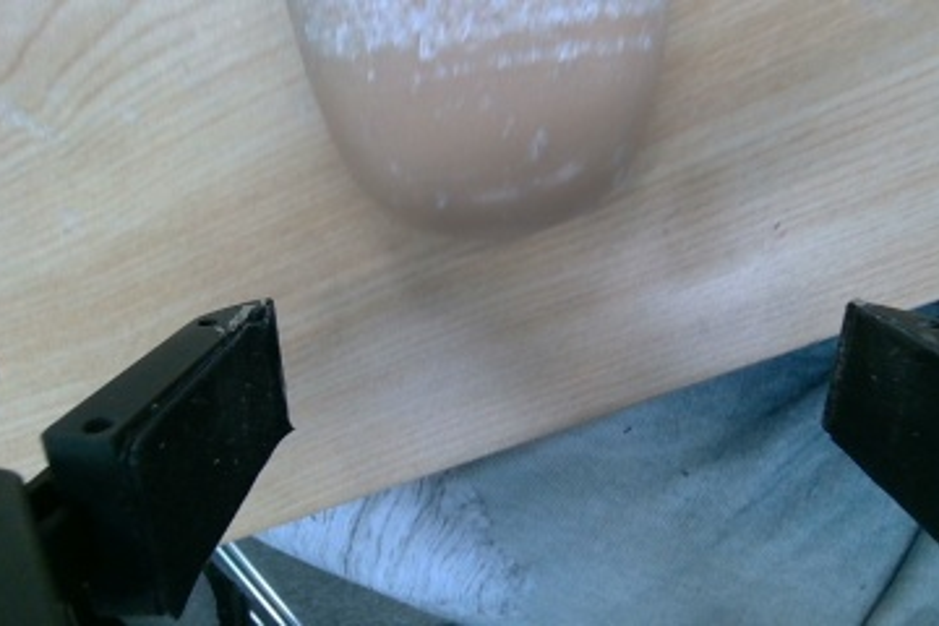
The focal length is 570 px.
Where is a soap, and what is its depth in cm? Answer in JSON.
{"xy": [486, 95], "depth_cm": 8.1}
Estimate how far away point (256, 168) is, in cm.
11.2
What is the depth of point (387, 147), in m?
0.086
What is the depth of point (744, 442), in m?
0.204
